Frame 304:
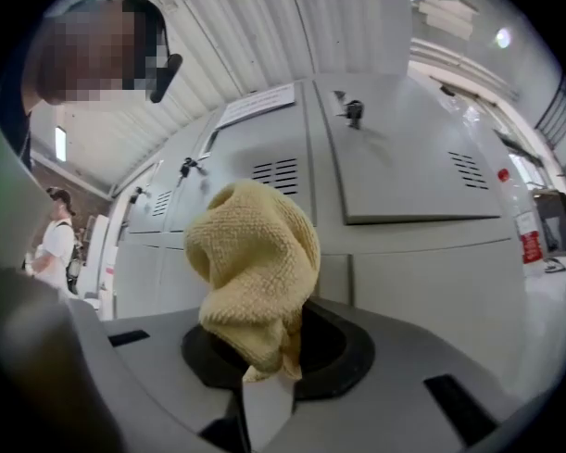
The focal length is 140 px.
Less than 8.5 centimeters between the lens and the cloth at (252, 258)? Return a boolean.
true
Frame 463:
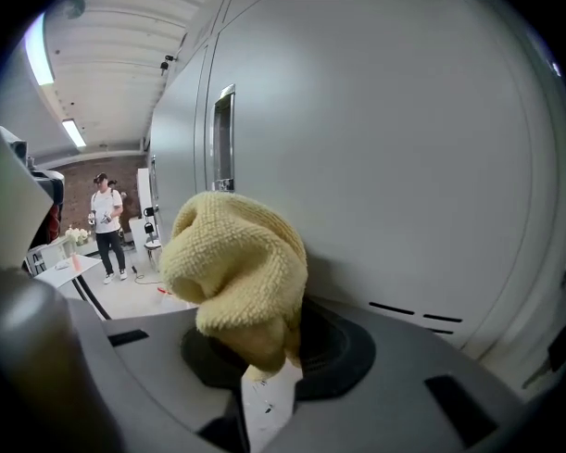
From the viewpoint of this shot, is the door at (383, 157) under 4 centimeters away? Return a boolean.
false
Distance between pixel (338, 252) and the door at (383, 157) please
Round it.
roughly 6 centimeters
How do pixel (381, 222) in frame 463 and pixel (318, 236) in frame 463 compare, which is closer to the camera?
pixel (381, 222) in frame 463
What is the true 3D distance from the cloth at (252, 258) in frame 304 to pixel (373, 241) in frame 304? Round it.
roughly 12 centimeters
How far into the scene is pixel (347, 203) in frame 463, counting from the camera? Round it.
roughly 7 centimeters
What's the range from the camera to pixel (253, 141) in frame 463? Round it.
roughly 10 centimeters
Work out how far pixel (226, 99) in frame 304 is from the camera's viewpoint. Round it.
roughly 113 centimeters
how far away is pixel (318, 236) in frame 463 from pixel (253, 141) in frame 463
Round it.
roughly 9 centimeters
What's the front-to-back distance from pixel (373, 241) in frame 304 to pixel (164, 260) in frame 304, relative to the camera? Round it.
roughly 9 centimeters
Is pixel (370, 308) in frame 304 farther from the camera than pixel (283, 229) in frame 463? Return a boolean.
true
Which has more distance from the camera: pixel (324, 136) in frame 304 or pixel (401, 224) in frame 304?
pixel (324, 136) in frame 304
